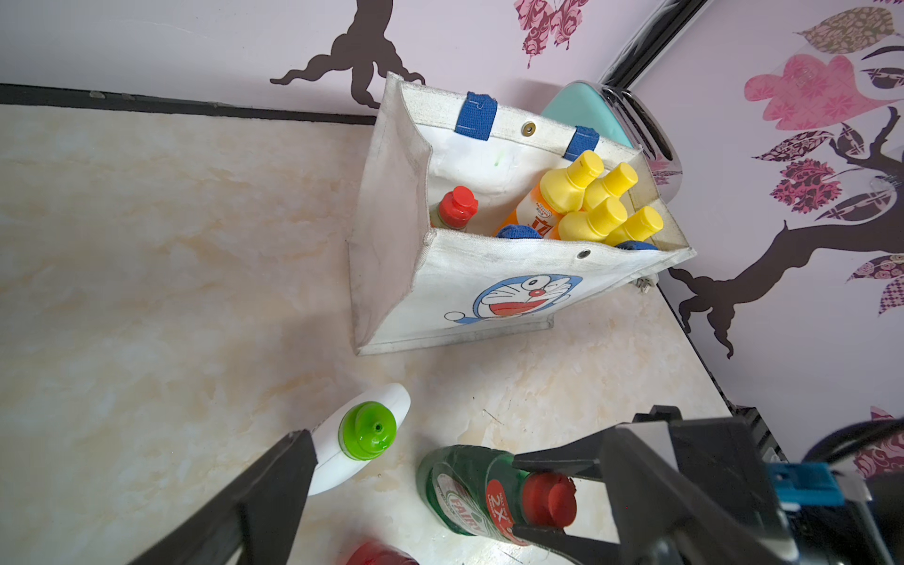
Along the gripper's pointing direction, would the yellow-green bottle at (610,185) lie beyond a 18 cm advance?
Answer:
Yes.
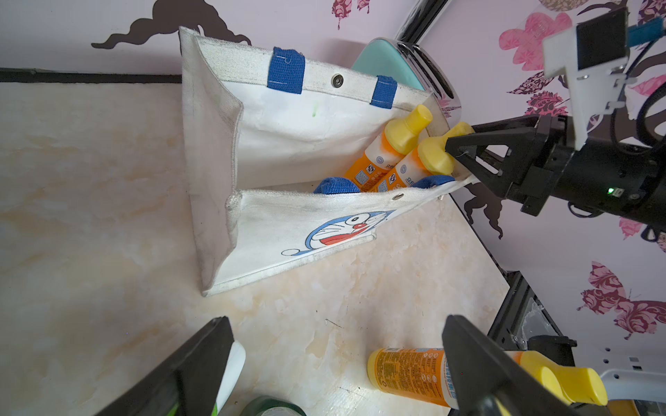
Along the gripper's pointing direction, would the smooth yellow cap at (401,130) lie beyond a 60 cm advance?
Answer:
No.
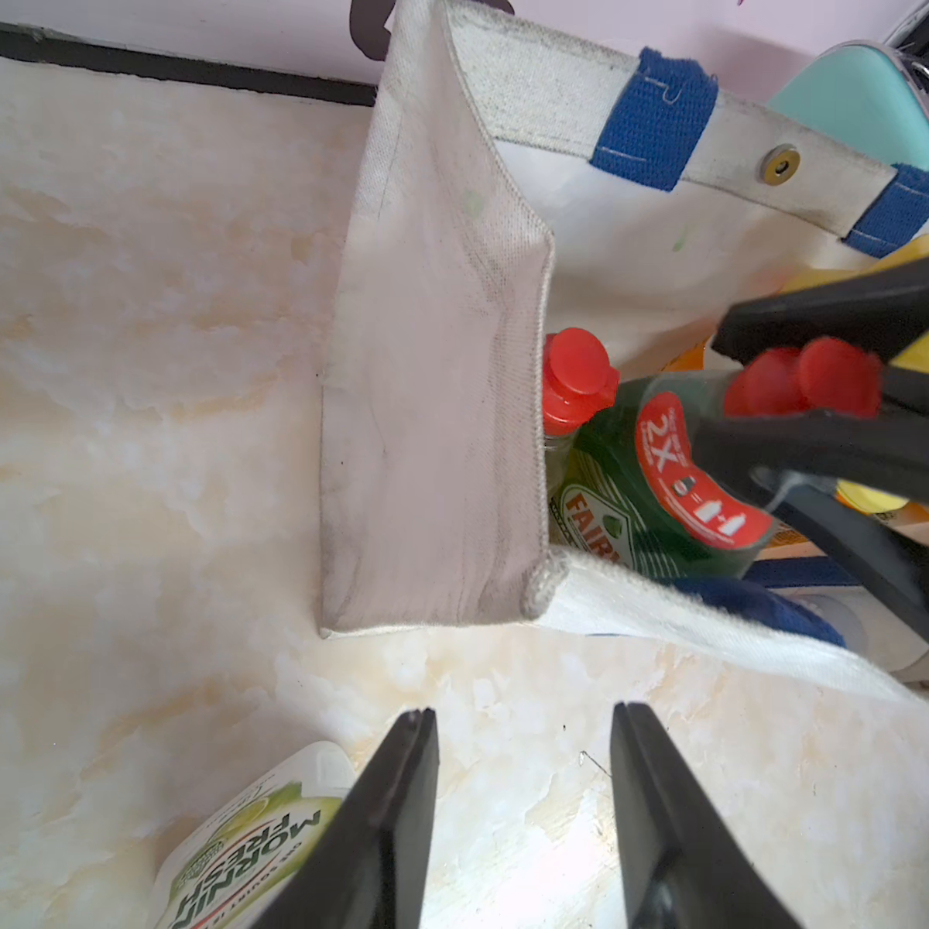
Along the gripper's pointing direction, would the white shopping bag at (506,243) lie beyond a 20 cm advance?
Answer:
No.
